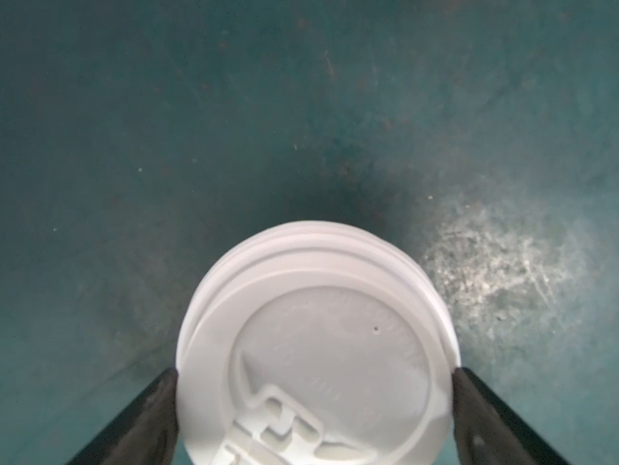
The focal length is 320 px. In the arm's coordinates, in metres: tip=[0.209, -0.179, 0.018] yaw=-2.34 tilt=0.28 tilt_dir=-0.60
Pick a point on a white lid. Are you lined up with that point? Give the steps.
White lid: at (323, 311)
Spot straight below the gripper: (315, 393)
Gap right in the picture ≈ 0.003 m
Gap up in the picture ≈ 0.030 m
Picture right, in the arm's axes = (cos(yaw), sin(yaw)) = (cos(-2.34), sin(-2.34)) = (-0.696, -0.718)
Picture up, in the arm's axes = (-sin(yaw), cos(yaw)) = (0.718, -0.696)
Move = gap right × picture right + gap up × picture up = 0.003 × (-0.696, -0.718) + 0.030 × (0.718, -0.696) = (0.019, -0.023) m
New position = tip + move = (0.209, -0.179) + (0.019, -0.023) = (0.228, -0.202) m
Length of the move = √(0.019² + (-0.023)²) = 0.030 m
Lined up (within 0.02 m)? 0.030 ≥ 0.02, so no
